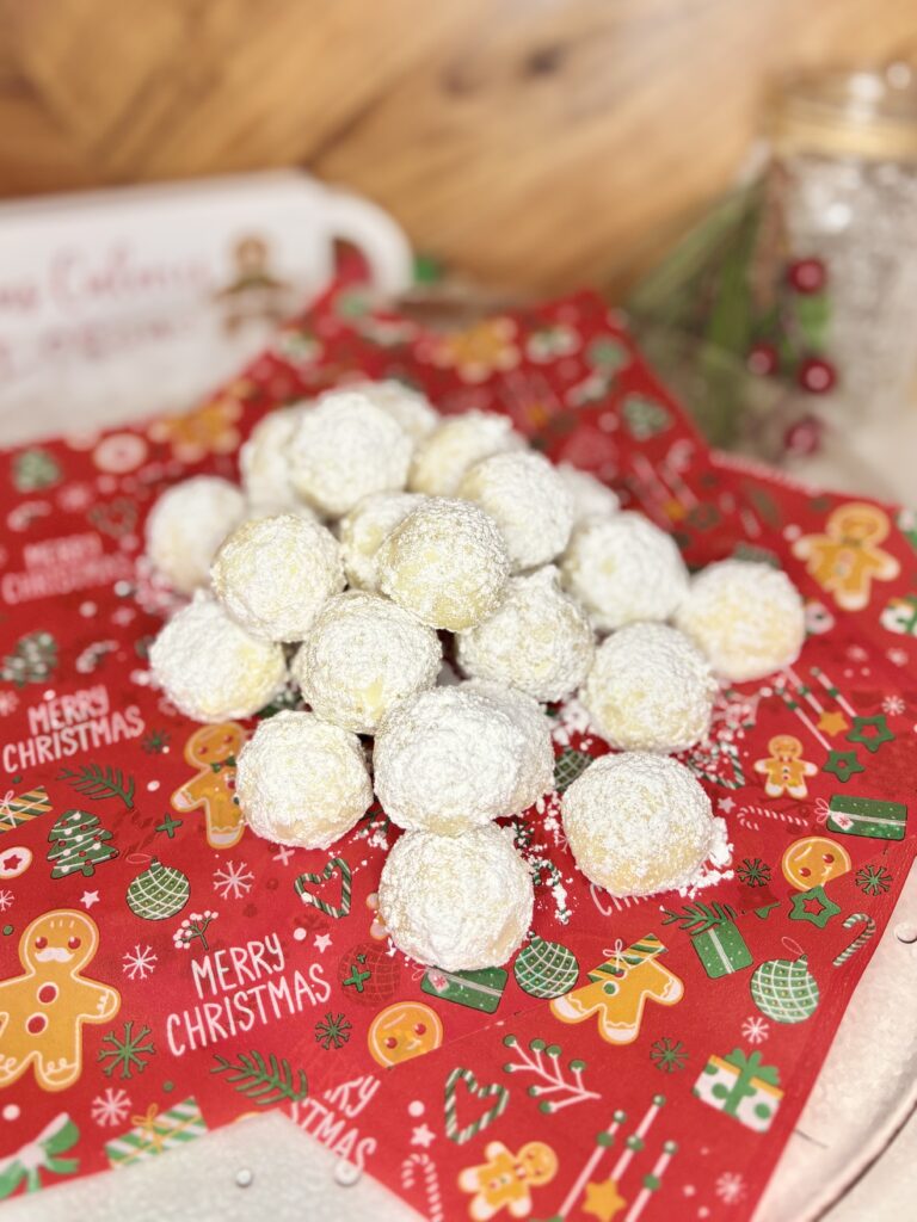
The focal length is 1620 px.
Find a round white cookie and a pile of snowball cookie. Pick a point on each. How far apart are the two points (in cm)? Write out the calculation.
Round white cookie: at (450, 761), depth ≈ 30.6 cm
Pile of snowball cookie: at (518, 625), depth ≈ 33.2 cm
Offset across the image ≈ 2.9 cm
Depth offset = 33.2 - 30.6 = 2.6 cm
Straight-line distance = √(offset across the image² + depth offset²) = √(2.9² + 2.6²) = 3.9 cm
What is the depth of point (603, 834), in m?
0.313
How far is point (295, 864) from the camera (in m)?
0.321
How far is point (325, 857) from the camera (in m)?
0.322
